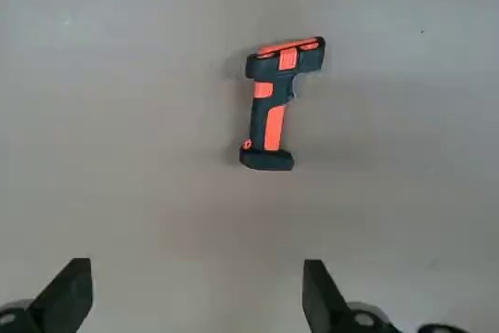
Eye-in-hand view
### need to line up on the orange scanner, how much each way
Answer in mm. Leave out the unit. Positive means left and up.
[-84, 69]

### Robot self-check: advance 200 mm in gripper direction; still short of the orange scanner? Return a boolean.
true

